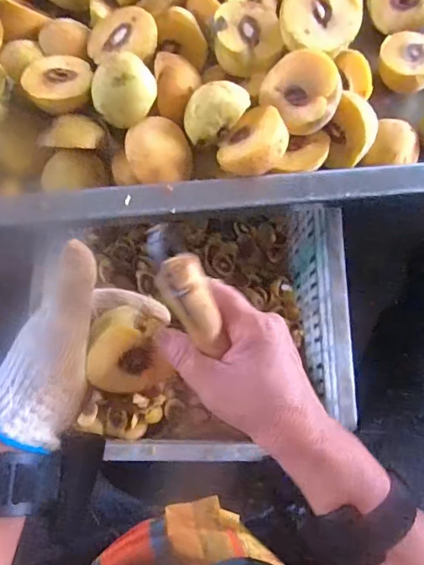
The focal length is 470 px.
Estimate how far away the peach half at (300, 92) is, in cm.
37.9
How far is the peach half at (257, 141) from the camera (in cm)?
36.7
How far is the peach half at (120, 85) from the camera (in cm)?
37.2
